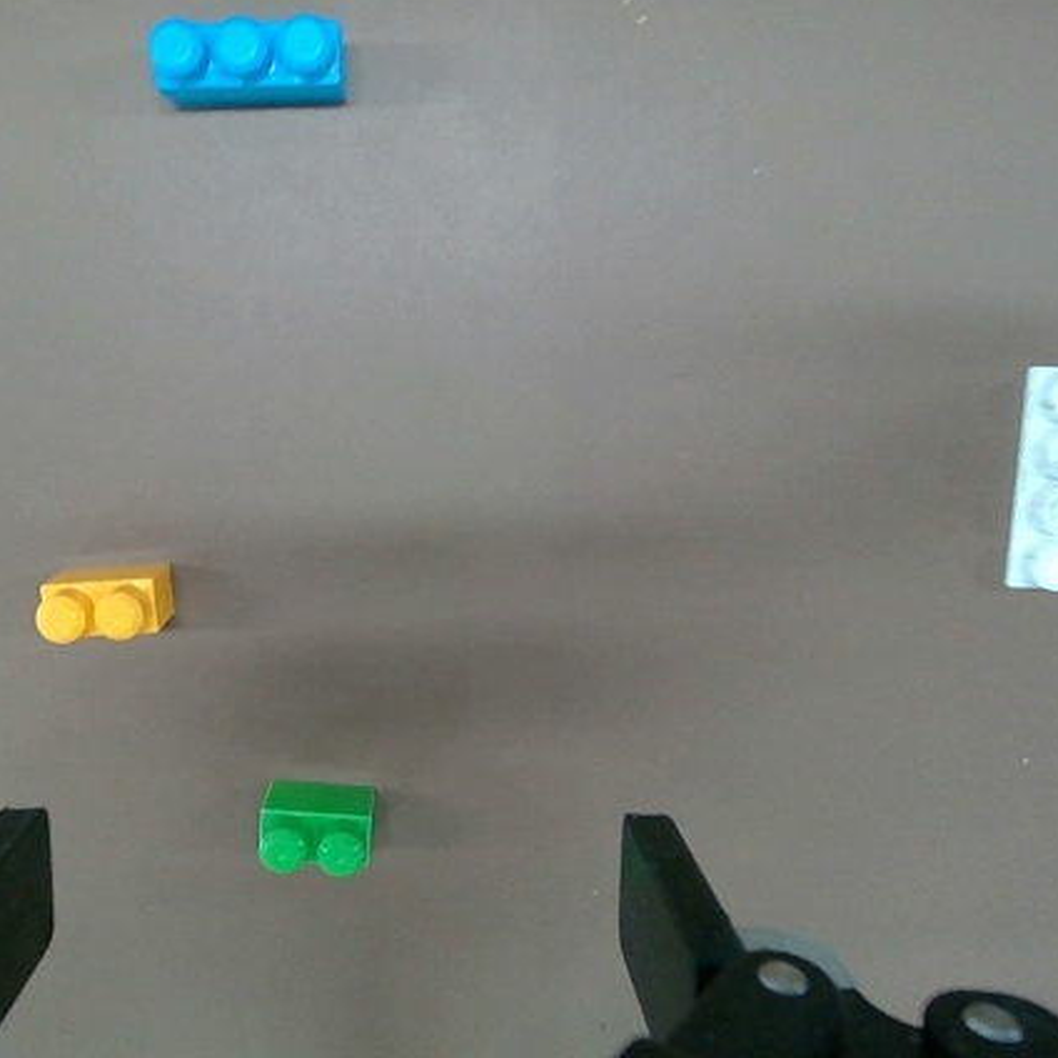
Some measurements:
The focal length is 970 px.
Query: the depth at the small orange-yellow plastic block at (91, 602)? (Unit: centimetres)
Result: Maybe 52.2 cm.
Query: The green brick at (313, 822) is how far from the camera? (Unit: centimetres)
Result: 54.8 cm or so.
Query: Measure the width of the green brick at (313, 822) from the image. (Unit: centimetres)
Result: Close to 4.2 cm.
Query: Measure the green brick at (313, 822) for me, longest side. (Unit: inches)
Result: Approximately 2.5 in.
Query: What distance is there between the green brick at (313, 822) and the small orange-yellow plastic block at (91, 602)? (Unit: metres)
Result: They're about 0.176 m apart.
